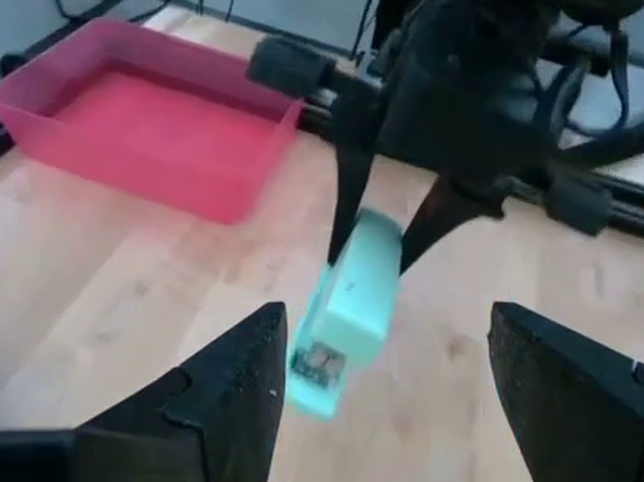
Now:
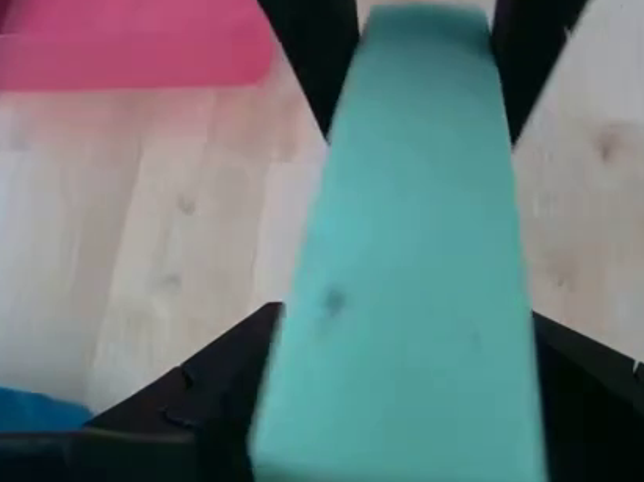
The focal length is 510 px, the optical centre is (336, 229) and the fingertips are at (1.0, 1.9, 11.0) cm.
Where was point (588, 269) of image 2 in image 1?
[420, 430]
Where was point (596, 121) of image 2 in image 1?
[449, 331]
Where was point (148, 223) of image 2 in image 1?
[103, 291]
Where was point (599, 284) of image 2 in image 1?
[425, 441]
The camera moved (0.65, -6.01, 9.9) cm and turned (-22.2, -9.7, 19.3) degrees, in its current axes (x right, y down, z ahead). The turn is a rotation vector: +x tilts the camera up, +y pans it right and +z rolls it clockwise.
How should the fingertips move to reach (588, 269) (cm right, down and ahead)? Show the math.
In image 1: (420, 430)
Lens distortion: small
Without the rotation = (420, 430) rotated by (22.2, 9.7, -19.3) degrees = (533, 178)
Disparity in y = 178 - 269 = -91 px
Pixels from centre = 178 - 229 = -51 px
Depth = (focal length · move down - pixels from centre · move ahead) / disparity = (510 · (-6.01) - (-51) · 9.9) / (-91) = (-3065.1 - (-504.9)) / (-91) = -2560.2 / (-91) = 28.1 cm
Right of the camera ≈ 14.0 cm
Down from the camera ≈ 2.3 cm
Offset = (right, down, depth) - fingertips = (14.0, 2.3, 28.1) - (1.0, 1.9, 11.0) = (13.0, 0.4, 17.1) cm
Between the fingers? no
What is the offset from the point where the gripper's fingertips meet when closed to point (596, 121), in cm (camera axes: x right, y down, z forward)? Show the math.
In image 1: (449, 331)
Lens distortion: small
Without the rotation = (449, 331) rotated by (22.2, 9.7, -19.3) degrees = (541, 72)
Disparity in x = 541 - 596 = -55 px
Pixels from centre = 541 - 336 = 205 px
Depth = (focal length · move right - pixels from centre · move ahead) / disparity = (510 · 0.65 - 205 · 9.9) / (-55) = (331.5 - 2029.5) / (-55) = -1698 / (-55) = 30.9 cm
Right of the camera ≈ 15.9 cm
Down from the camera ≈ -6.6 cm
Offset = (right, down, depth) - fingertips = (15.9, -6.6, 30.9) - (1.0, 1.9, 11.0) = (14.9, -8.5, 19.9) cm
Between the fingers? no
